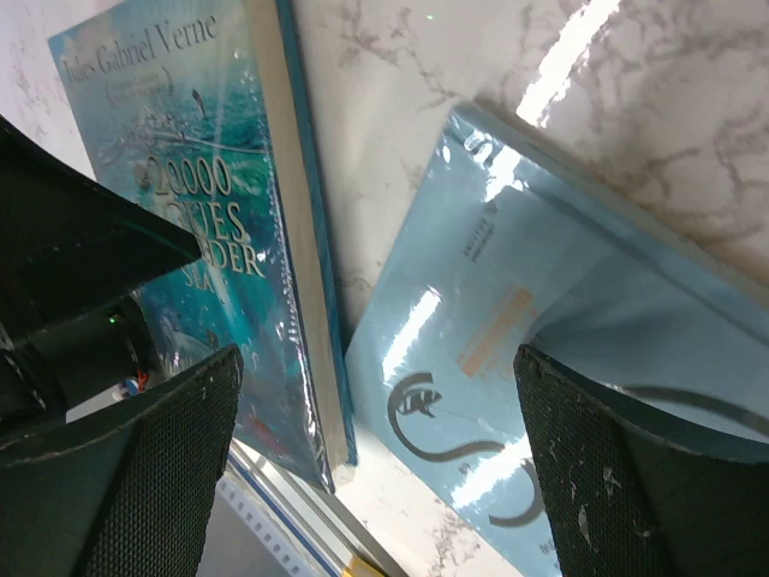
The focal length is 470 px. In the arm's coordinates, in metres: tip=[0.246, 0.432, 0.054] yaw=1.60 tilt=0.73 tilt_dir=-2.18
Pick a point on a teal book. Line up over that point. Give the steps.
Teal book: at (185, 90)
Spot straight below the gripper: (427, 314)
Offset right in the picture ≈ -0.091 m
Offset up in the picture ≈ 0.075 m
Picture right, in the arm's axes = (cos(yaw), sin(yaw)) = (cos(1.60), sin(1.60)) = (-0.029, 1.000)
Picture up, in the arm's axes = (-sin(yaw), cos(yaw)) = (-1.000, -0.029)
Move = offset right × picture right + offset up × picture up = -0.091 × (-0.029, 1.000) + 0.075 × (-1.000, -0.029) = (-0.072, -0.093) m
New position = tip + move = (0.246, 0.432) + (-0.072, -0.093) = (0.174, 0.339) m
Length of the move = √((-0.072)² + (-0.093)²) = 0.118 m
Lined up before the move (within 0.02 m)? 0.118 ≥ 0.02, so no
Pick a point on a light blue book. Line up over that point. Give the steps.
Light blue book: at (517, 251)
Spot straight below the gripper: (427, 314)
Offset right in the picture ≈ 0.030 m
Offset up in the picture ≈ 0.032 m
Picture right, in the arm's axes = (cos(yaw), sin(yaw)) = (cos(1.60), sin(1.60)) = (-0.029, 1.000)
Picture up, in the arm's axes = (-sin(yaw), cos(yaw)) = (-1.000, -0.029)
Move = offset right × picture right + offset up × picture up = 0.030 × (-0.029, 1.000) + 0.032 × (-1.000, -0.029) = (-0.033, 0.029) m
New position = tip + move = (0.246, 0.432) + (-0.033, 0.029) = (0.213, 0.461) m
Length of the move = √((-0.033)² + 0.029²) = 0.044 m
Lined up before the move (within 0.02 m)? 0.044 ≥ 0.02, so no
